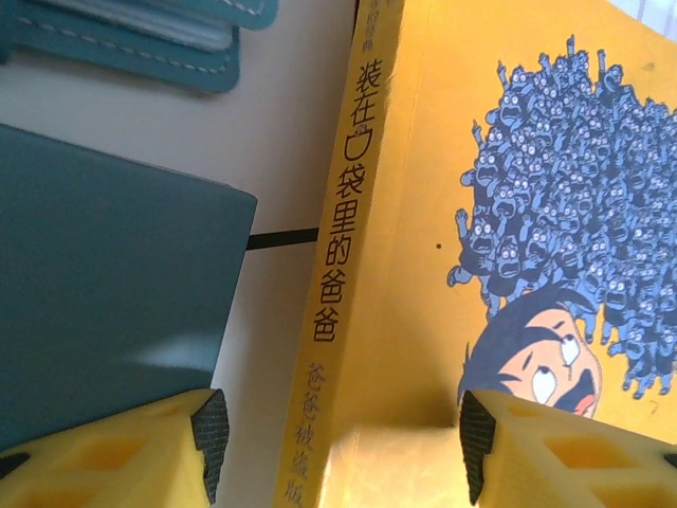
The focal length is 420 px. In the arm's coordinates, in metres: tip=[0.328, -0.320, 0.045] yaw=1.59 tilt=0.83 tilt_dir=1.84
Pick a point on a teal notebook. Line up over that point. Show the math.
Teal notebook: at (123, 251)
Going straight down, the gripper lands at: (342, 408)
Error right in the image ≈ -0.033 m
Error up in the image ≈ 0.039 m
Image right, in the arm's axes = (cos(yaw), sin(yaw)) = (cos(1.59), sin(1.59)) = (-0.019, 1.000)
Image up, in the arm's axes = (-sin(yaw), cos(yaw)) = (-1.000, -0.019)
Move = error right · image right + error up · image up = -0.033 · (-0.019, 1.000) + 0.039 · (-1.000, -0.019) = (-0.038, -0.034) m
New position = tip + move = (0.328, -0.320) + (-0.038, -0.034) = (0.290, -0.354) m
Length of the move = √((-0.038)² + (-0.034)²) = 0.051 m
Lined up to begin with (within 0.02 m)? 0.051 ≥ 0.02, so no
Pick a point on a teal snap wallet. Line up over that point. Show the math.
Teal snap wallet: at (182, 42)
Going straight down, the gripper lands at: (342, 408)
Error right in the image ≈ -0.017 m
Error up in the image ≈ 0.076 m
Image right, in the arm's axes = (cos(yaw), sin(yaw)) = (cos(1.59), sin(1.59)) = (-0.019, 1.000)
Image up, in the arm's axes = (-sin(yaw), cos(yaw)) = (-1.000, -0.019)
Move = error right · image right + error up · image up = -0.017 · (-0.019, 1.000) + 0.076 · (-1.000, -0.019) = (-0.076, -0.018) m
New position = tip + move = (0.328, -0.320) + (-0.076, -0.018) = (0.252, -0.338) m
Length of the move = √((-0.076)² + (-0.018)²) = 0.078 m
Lined up to begin with (within 0.02 m)? 0.078 ≥ 0.02, so no
